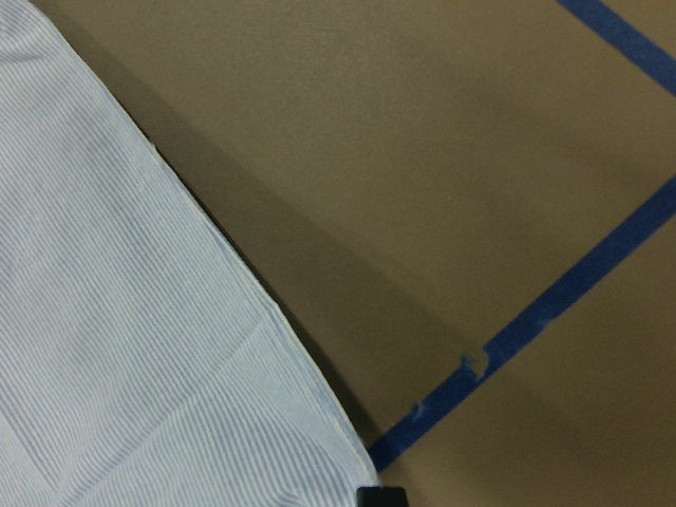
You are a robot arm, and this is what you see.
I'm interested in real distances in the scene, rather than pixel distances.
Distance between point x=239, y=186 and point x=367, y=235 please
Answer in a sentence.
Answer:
The 3D distance between point x=239, y=186 and point x=367, y=235 comes to 64 mm.
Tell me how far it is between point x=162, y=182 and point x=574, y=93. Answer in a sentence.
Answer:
The segment joining point x=162, y=182 and point x=574, y=93 has a length of 182 mm.
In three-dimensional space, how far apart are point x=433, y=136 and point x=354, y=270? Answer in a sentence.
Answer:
Measured point to point, point x=433, y=136 and point x=354, y=270 are 65 mm apart.
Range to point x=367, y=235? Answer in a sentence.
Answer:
The distance from the camera to point x=367, y=235 comes out to 206 mm.
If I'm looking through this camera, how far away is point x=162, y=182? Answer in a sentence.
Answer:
Point x=162, y=182 has a depth from the camera of 232 mm.
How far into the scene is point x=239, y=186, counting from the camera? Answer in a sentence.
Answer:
The range from the camera to point x=239, y=186 is 224 mm.
